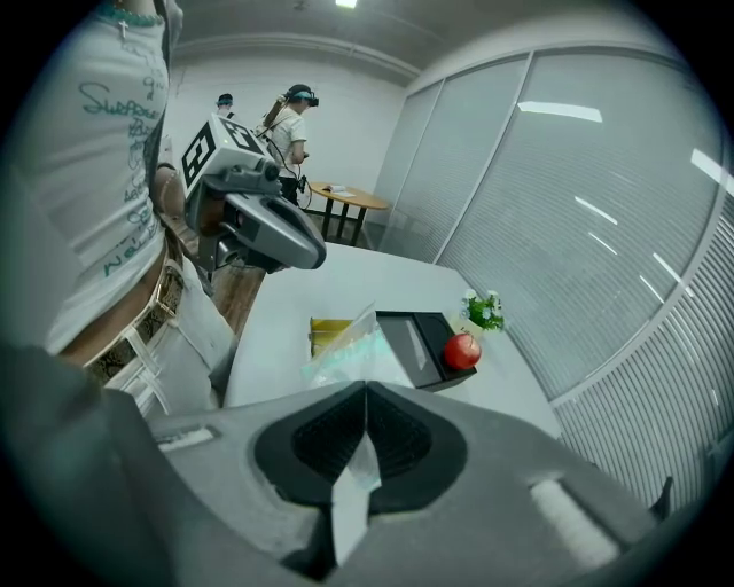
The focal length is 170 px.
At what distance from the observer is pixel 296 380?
0.310 meters

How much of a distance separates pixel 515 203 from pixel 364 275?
0.876 meters

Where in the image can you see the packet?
[349,347]

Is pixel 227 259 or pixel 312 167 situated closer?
pixel 227 259

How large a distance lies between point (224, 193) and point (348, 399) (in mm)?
192

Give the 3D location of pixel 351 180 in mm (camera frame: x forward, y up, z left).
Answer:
(2596, 1911, 285)

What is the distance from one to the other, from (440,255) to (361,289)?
0.889 meters

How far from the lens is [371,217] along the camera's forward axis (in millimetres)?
2667

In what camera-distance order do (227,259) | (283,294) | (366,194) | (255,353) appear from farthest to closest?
(366,194) > (283,294) > (255,353) > (227,259)

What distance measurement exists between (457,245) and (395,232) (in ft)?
3.262

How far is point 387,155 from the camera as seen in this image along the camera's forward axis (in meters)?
2.306

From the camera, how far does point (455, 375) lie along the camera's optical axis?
0.341 m

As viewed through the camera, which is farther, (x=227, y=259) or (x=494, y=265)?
(x=494, y=265)

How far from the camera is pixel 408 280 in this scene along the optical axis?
2.440ft

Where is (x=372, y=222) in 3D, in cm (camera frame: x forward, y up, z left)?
(261.0, 112.4, -5.8)

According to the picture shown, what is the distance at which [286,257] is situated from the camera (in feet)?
0.459

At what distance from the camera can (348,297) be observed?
539 millimetres

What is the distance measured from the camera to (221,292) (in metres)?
1.213
